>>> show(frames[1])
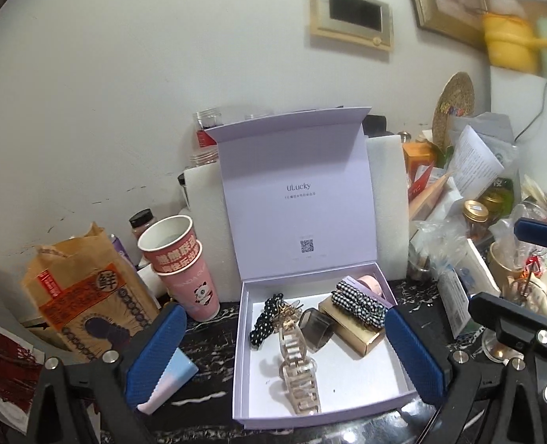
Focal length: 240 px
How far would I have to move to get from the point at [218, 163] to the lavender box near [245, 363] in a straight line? I get 29.8 centimetres.
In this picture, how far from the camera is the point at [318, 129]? Around 34.3 centimetres.
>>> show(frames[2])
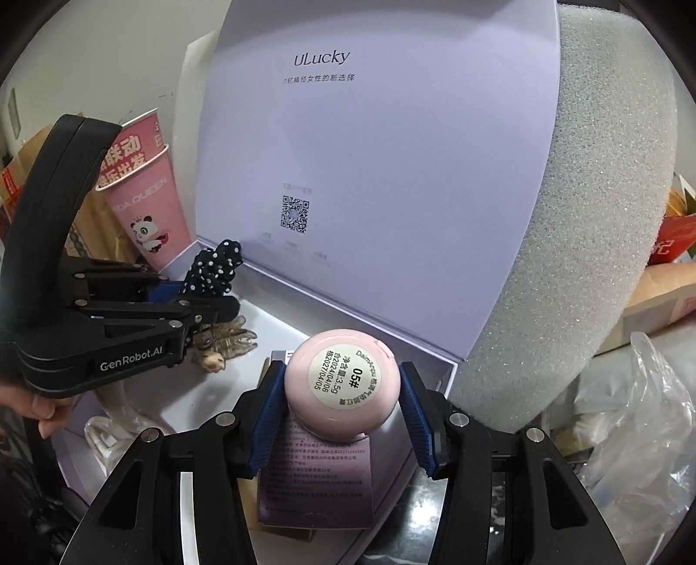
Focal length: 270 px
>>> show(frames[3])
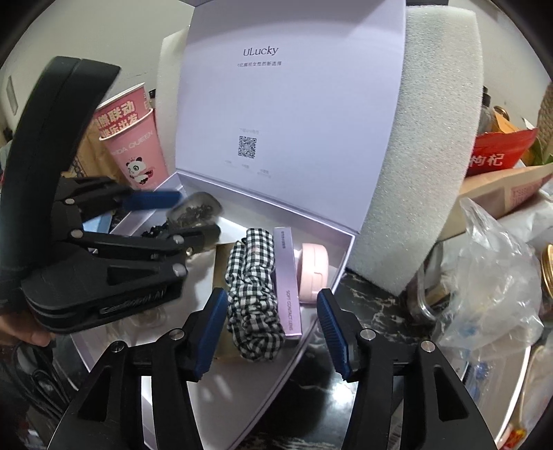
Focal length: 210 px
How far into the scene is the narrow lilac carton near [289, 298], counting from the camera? It's roughly 13.9 centimetres from the lens.
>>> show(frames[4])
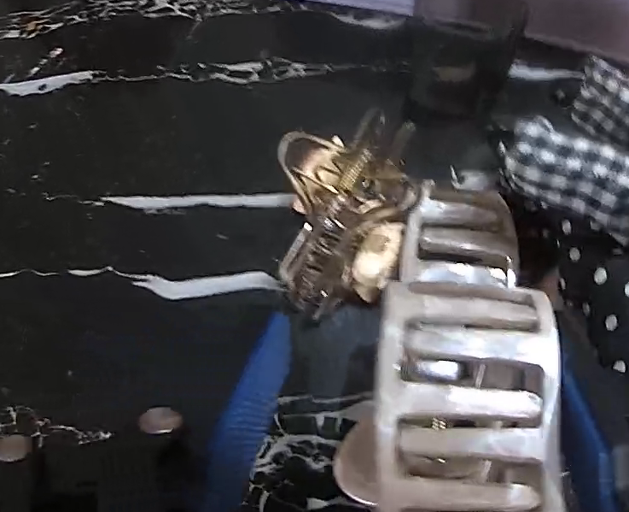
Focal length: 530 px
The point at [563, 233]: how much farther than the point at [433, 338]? 2.2 centimetres farther.
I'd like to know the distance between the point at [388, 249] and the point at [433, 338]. approx 4.0 centimetres
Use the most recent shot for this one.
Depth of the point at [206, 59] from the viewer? That's 19.5 centimetres.
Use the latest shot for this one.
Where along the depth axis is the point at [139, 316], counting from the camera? Roughly 16.1 centimetres from the viewpoint.
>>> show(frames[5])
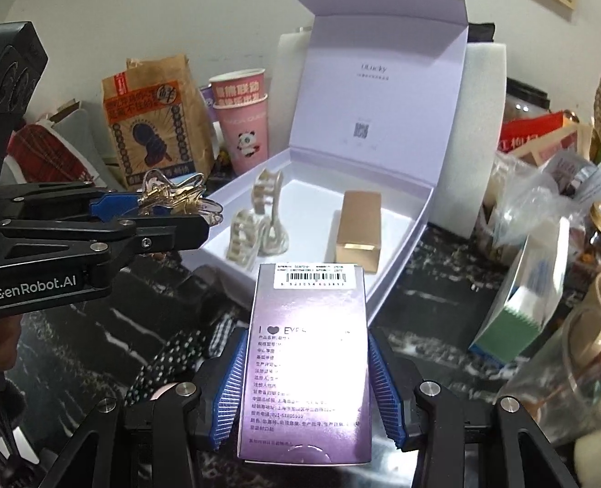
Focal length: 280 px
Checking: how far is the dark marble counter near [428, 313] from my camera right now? Depth: 25.2 centimetres.
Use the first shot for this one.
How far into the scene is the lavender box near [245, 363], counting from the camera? About 29.5 centimetres from the camera.
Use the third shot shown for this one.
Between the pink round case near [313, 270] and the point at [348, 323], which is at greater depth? It would be the pink round case near [313, 270].
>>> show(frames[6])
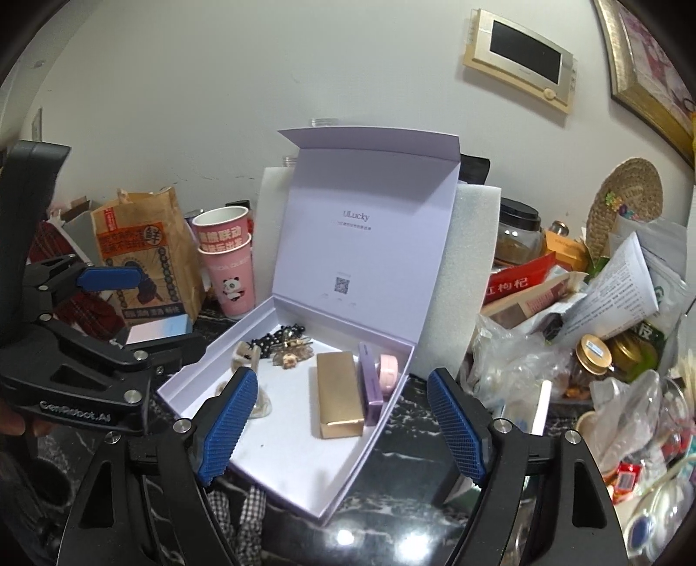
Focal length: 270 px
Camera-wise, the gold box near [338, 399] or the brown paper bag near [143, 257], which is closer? The gold box sits closer.
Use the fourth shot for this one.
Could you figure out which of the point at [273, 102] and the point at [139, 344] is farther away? The point at [273, 102], by depth.
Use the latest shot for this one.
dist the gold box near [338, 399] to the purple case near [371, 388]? Roughly 3.6 centimetres in a straight line.
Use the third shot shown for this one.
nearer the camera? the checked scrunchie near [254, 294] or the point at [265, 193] The checked scrunchie near [254, 294].
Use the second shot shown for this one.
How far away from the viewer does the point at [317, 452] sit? Depth: 10.4 centimetres.
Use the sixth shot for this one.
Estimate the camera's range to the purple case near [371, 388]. 26.8 centimetres from the camera.
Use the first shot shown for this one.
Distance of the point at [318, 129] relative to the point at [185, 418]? It comes to 47.1 centimetres.
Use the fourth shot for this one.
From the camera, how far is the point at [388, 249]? Looks like 13.5 centimetres.
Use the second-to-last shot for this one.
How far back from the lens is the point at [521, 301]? About 16.5 centimetres from the camera.
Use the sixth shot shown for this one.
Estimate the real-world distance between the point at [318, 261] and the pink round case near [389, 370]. Close to 17.0 centimetres.
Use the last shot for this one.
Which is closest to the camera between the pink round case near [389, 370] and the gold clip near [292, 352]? The pink round case sits closer.
